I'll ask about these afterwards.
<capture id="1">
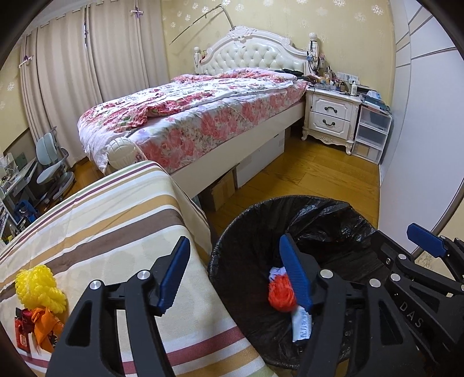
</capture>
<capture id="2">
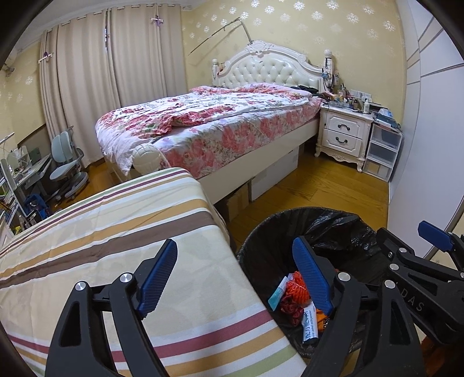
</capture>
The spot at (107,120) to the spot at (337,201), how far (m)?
Best guess: 2.104 m.
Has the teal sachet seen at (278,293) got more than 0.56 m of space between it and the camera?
No.
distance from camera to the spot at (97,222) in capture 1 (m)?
I'd say 0.190 m.
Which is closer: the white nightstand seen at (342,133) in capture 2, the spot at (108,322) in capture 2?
The spot at (108,322) in capture 2 is nearer.
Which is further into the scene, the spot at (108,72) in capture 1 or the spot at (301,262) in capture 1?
The spot at (108,72) in capture 1 is further away.
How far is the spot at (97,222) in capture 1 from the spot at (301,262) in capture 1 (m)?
Approximately 0.248 m.
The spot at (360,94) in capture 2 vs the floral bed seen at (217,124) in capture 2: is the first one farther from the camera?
Yes.
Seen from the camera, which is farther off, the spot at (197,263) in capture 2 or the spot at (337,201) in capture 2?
The spot at (337,201) in capture 2, I'd say.
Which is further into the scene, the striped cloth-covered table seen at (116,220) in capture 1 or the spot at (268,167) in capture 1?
It would be the spot at (268,167) in capture 1.
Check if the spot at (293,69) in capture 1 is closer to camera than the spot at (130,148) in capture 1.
No.
